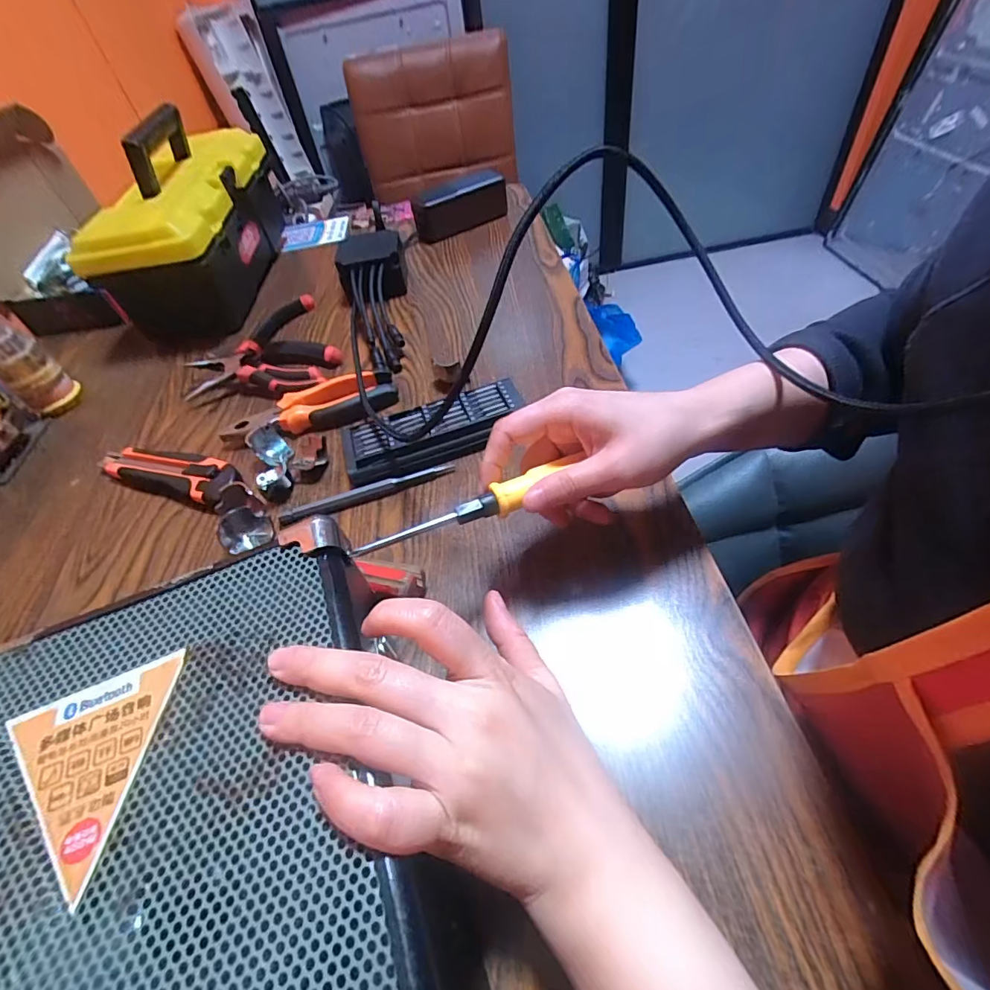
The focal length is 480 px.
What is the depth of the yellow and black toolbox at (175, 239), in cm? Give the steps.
Opposite edges: (251, 132), (146, 336)
Physical size parallel to the image plane: about 29.8 cm
Apparent size = sqrt((251 - 146)^2 + (336 - 132)^2) = 229 px
Depth = focal length * physical size / apparent size = 480 * 29.8 / 229 = 62.5 cm
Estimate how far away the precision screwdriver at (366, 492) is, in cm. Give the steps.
Opposite edges: (278, 521), (455, 466)
Physical size parallel to the image plane: about 14.4 cm
Apparent size = sqrt((455 - 278)^2 + (521 - 466)^2) = 185 px
Depth = focal length * physical size / apparent size = 480 * 14.4 / 185 = 37.4 cm
